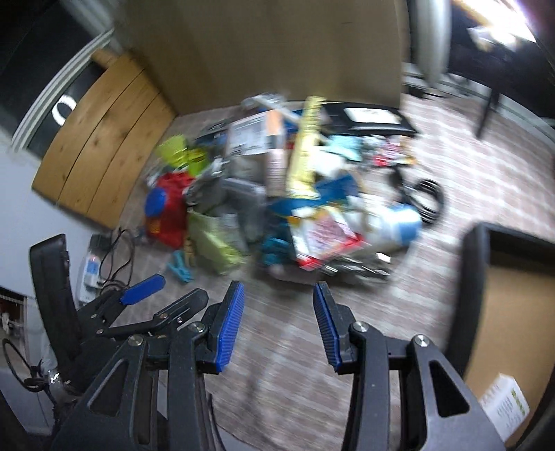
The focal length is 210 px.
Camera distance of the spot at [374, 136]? 24 cm.
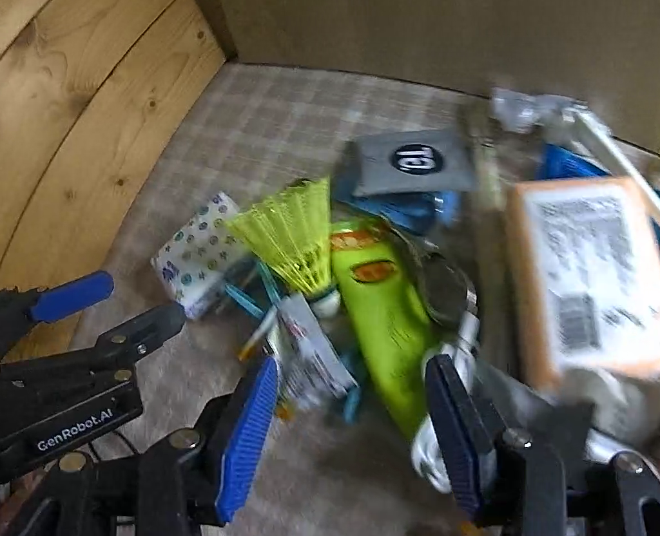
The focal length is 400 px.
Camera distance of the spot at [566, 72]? 22 cm.
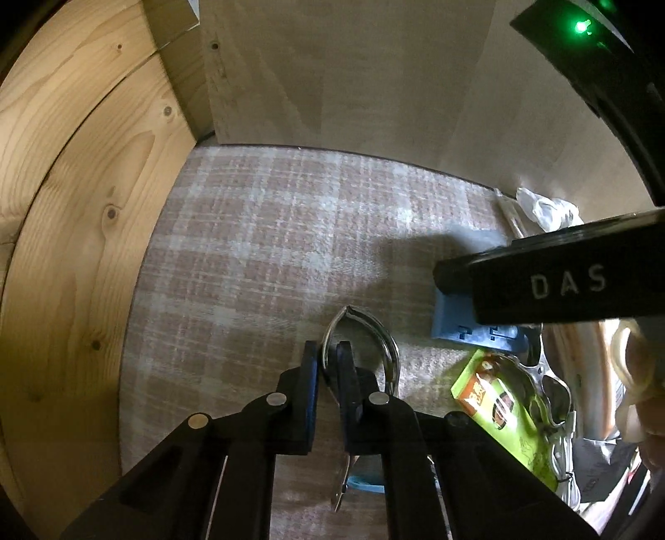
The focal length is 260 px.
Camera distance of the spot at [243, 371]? 12 cm.
